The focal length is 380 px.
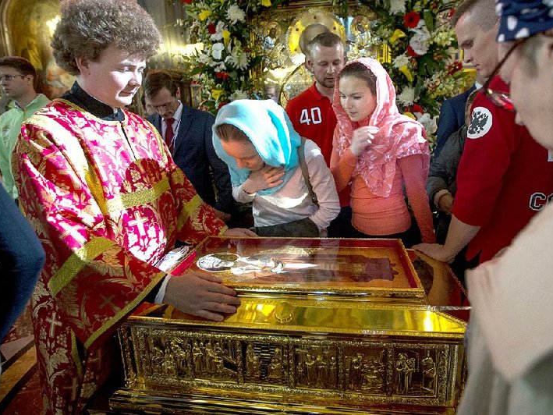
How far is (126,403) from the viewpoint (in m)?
1.47

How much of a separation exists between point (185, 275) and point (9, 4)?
11.6m

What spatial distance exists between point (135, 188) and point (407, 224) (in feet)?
5.03

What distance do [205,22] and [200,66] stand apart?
1.60ft

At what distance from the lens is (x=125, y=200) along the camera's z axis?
1766mm

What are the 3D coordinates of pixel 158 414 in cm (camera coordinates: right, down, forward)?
(-46, 80, 146)

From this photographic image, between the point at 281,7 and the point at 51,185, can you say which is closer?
the point at 51,185

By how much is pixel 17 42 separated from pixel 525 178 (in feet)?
39.2

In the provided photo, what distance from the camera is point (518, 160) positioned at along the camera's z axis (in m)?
1.62

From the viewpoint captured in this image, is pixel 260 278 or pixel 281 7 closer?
pixel 260 278

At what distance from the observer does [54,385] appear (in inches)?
63.9

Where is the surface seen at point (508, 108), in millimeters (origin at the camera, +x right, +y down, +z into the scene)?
(498, -212, 800)

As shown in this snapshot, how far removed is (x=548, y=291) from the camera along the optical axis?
18.9 inches

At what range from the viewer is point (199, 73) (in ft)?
15.2

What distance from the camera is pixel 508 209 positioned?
1698 mm

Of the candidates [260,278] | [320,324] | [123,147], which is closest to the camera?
[320,324]

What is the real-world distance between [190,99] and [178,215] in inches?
210

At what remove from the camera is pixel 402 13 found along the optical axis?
3.81m

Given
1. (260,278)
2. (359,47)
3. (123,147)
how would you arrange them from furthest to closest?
(359,47), (123,147), (260,278)

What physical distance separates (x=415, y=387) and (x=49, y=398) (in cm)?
152

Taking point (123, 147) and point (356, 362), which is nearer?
point (356, 362)

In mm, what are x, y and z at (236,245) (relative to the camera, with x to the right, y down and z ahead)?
(-208, 198, 1973)

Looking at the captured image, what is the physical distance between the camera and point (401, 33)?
3812mm
